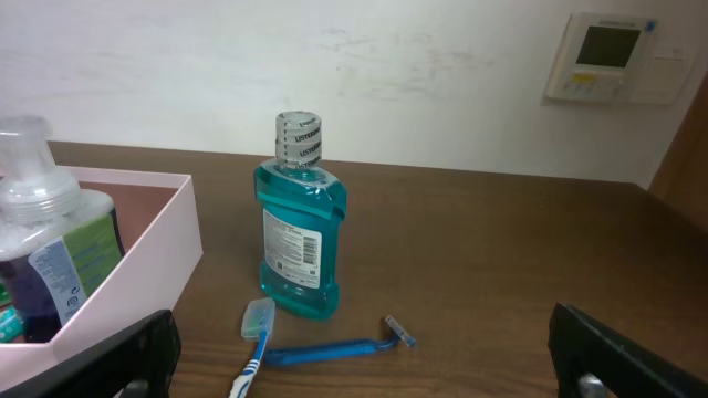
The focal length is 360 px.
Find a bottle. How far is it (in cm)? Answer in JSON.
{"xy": [301, 194], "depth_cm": 25.1}
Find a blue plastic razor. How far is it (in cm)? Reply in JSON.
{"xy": [283, 357], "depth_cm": 26.8}
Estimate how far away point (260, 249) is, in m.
0.393
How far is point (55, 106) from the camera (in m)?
0.578
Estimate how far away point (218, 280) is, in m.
0.346
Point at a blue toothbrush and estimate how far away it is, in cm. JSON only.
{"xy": [259, 316], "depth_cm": 29.3}
